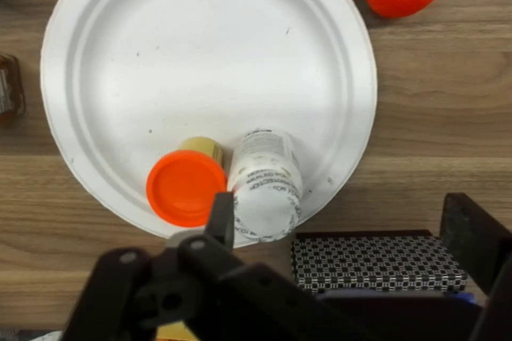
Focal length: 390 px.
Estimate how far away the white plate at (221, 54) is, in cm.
25.4
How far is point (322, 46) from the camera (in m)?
0.259
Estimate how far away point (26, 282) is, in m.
0.337
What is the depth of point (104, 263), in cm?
10.5
